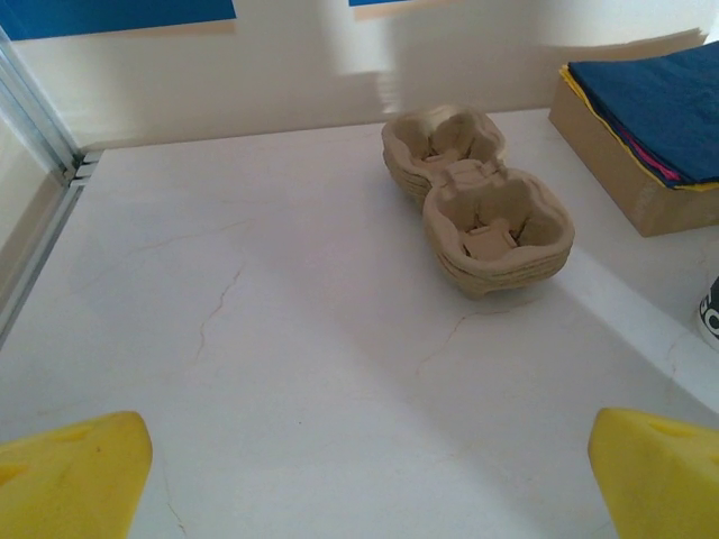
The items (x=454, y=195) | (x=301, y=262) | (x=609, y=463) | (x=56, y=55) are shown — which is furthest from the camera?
(x=56, y=55)

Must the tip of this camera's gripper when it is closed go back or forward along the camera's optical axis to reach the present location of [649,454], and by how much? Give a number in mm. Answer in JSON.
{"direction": "back", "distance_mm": 18}

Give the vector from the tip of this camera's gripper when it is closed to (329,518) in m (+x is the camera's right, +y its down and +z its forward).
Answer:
(-0.021, 0.126, 0.189)

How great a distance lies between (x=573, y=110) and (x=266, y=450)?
0.46 metres

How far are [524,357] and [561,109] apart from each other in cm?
31.4

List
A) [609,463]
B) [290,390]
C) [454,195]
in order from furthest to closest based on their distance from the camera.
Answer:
[454,195], [290,390], [609,463]

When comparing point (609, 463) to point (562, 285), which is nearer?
point (609, 463)

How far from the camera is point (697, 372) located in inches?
12.75

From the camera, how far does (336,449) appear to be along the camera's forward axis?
0.31m

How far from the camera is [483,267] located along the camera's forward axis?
316 millimetres

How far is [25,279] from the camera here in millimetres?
450

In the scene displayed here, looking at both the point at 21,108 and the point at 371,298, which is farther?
the point at 21,108

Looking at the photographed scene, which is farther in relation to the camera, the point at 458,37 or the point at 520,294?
the point at 458,37

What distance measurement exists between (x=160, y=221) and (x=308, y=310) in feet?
0.69

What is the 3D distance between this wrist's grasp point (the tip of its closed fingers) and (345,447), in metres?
0.23

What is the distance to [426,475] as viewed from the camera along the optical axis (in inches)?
11.56

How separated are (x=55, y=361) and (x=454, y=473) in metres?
0.34

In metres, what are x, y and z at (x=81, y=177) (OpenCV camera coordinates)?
(-0.354, -0.116, 0.556)

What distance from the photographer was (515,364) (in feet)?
1.11

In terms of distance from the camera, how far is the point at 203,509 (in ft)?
0.95

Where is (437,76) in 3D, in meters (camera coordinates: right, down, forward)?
(0.096, -0.238, 0.544)

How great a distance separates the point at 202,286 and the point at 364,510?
241 mm

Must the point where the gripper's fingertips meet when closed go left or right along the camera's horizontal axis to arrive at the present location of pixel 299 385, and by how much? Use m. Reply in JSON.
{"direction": "left", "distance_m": 0.048}

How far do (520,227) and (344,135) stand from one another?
0.869 feet

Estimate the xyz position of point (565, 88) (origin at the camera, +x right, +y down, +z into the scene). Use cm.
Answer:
(22.6, -19.9, 48.2)

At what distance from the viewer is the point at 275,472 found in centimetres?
30.2

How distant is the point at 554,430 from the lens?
0.31 meters
